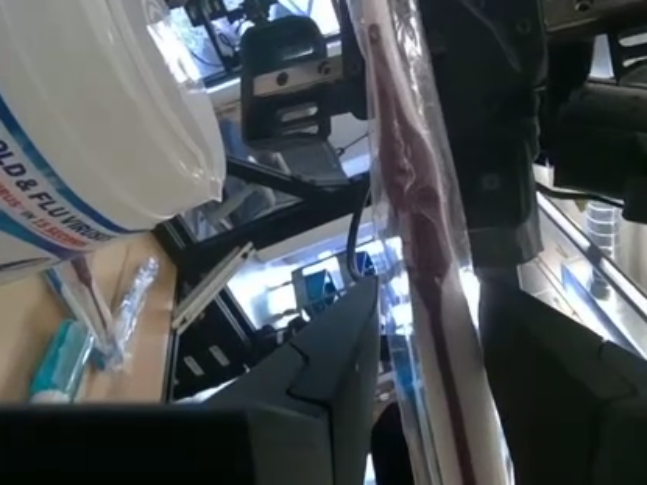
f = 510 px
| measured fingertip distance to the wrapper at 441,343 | 12 millimeters |
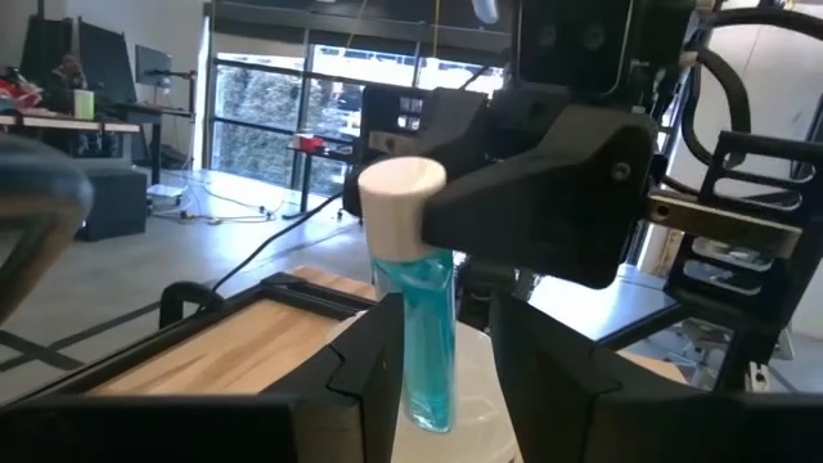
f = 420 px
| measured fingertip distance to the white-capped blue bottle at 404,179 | 36 millimeters |
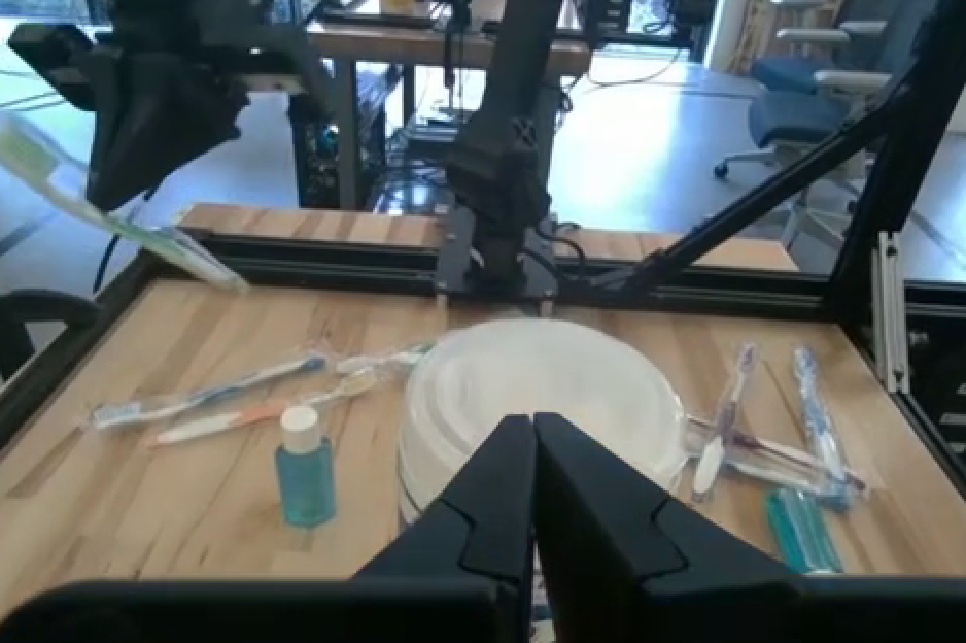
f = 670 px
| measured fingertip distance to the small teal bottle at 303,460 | 328 millimeters |
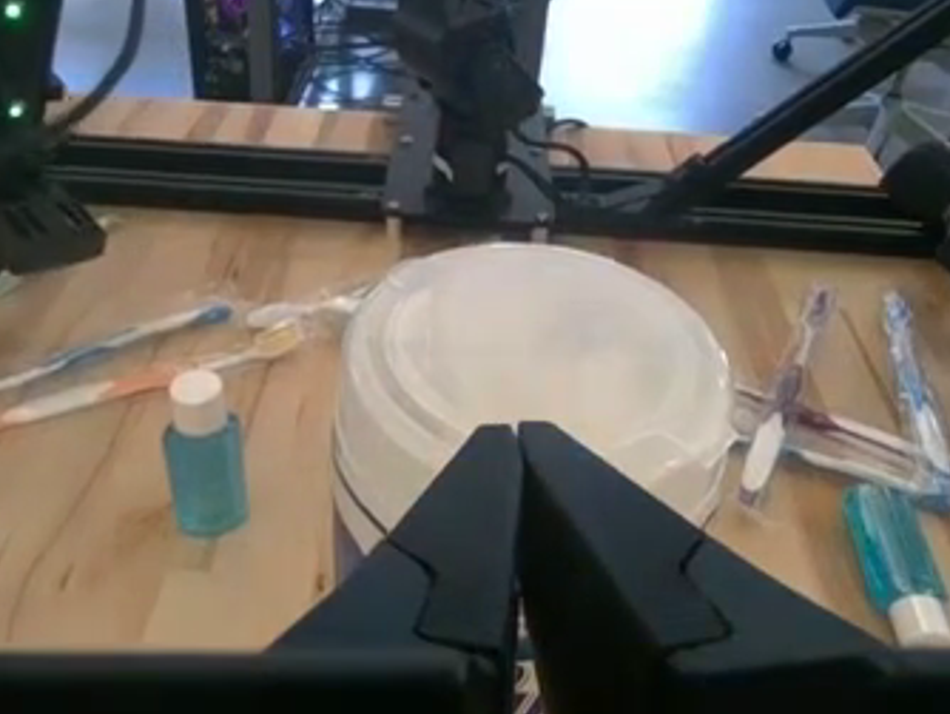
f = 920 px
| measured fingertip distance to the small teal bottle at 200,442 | 322 millimeters |
